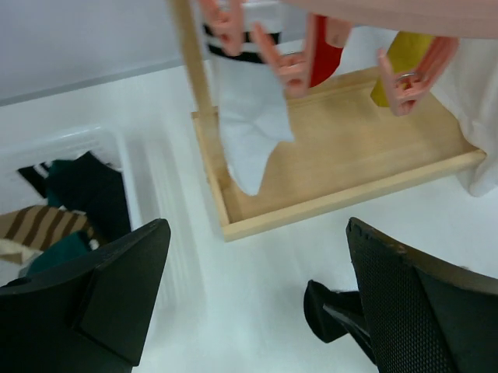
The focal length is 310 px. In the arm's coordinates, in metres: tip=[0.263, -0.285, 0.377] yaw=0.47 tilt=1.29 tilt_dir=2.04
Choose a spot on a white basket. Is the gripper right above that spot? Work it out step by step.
White basket: at (71, 144)
Spot straight below the gripper: (255, 292)
Gap right in the picture ≈ -0.293 m
Gap up in the picture ≈ 0.213 m
Picture right, in the arm's axes = (cos(yaw), sin(yaw)) = (cos(0.47), sin(0.47)) = (0.892, 0.453)
Picture up, in the arm's axes = (-sin(yaw), cos(yaw)) = (-0.453, 0.892)
Move = gap right × picture right + gap up × picture up = -0.293 × (0.892, 0.453) + 0.213 × (-0.453, 0.892) = (-0.358, 0.057) m
Target = tip + move = (0.263, -0.285) + (-0.358, 0.057) = (-0.095, -0.228) m
Length of the move = √((-0.358)² + 0.057²) = 0.363 m
Lined up (within 0.02 m)? 0.363 ≥ 0.02, so no
